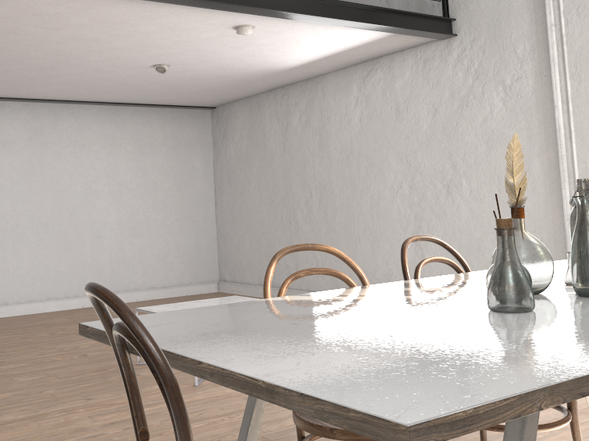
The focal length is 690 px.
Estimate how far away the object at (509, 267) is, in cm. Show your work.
Endpoints: (510, 218), (509, 312)
True span ≈ 21.9 cm
Apparent span = sqrt((510 - 509)^2 + (312 - 218)^2) = 94 px
Depth = focal length * true span / apparent span = 690 * 21.9 / 94 = 160.8 cm
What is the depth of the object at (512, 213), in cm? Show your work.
Endpoints: (495, 193), (529, 278)
True span ≈ 22.8 cm
Apparent span = sqrt((529 - 495)^2 + (278 - 193)^2) = 92 px
Depth = focal length * true span / apparent span = 690 * 22.8 / 92 = 171.0 cm
